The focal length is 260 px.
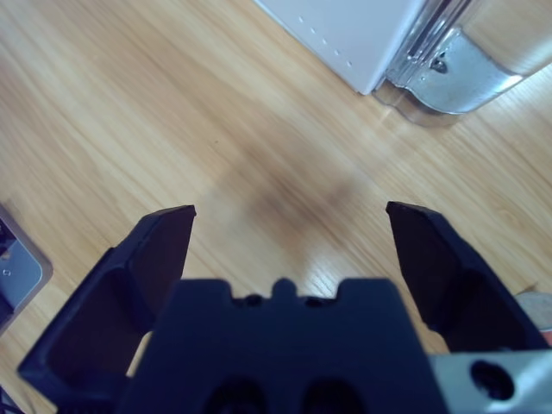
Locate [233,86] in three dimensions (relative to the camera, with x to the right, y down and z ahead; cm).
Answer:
(-4.0, -10.5, 20.3)

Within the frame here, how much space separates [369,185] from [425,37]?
0.10 m

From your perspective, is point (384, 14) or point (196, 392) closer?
point (196, 392)

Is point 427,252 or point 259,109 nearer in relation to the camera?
point 427,252

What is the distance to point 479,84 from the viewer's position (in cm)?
14.6

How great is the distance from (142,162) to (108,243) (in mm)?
69

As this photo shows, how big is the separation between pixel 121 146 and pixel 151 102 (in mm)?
43

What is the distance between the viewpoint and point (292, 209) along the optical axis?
7.81 inches

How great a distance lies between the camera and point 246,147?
0.660 feet

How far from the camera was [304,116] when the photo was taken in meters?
0.20

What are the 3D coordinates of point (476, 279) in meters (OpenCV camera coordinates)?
(0.054, 0.017, 0.072)

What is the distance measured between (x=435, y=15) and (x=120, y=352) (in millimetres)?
199

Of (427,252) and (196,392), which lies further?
(427,252)

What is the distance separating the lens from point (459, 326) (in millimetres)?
78

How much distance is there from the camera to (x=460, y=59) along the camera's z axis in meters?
0.14

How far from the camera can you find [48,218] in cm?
20.2

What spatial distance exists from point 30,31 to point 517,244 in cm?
44.2

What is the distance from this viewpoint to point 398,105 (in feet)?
0.65

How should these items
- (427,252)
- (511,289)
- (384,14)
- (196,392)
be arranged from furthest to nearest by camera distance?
(511,289) > (384,14) > (427,252) > (196,392)

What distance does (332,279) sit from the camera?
0.20m

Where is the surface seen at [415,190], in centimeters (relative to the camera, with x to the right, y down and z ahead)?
(10.1, -2.2, 19.6)

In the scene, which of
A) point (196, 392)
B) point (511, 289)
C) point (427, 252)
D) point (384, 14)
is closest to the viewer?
point (196, 392)

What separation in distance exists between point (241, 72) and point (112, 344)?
20.3 cm
